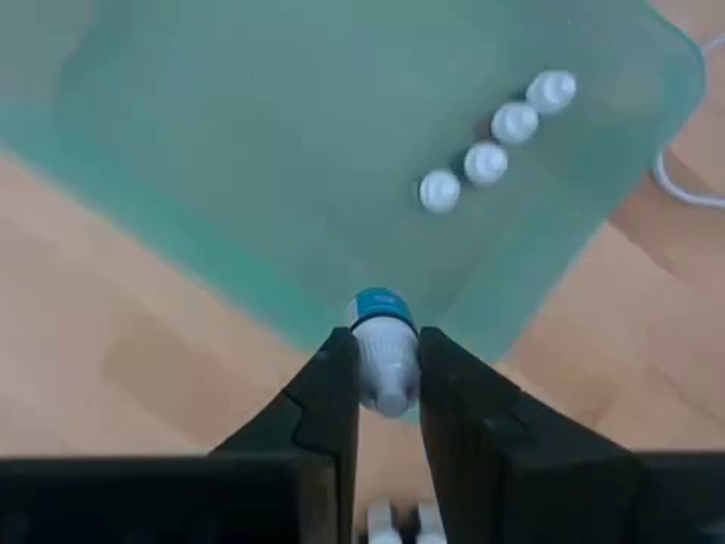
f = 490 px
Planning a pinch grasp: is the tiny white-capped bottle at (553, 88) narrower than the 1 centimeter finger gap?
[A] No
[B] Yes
A
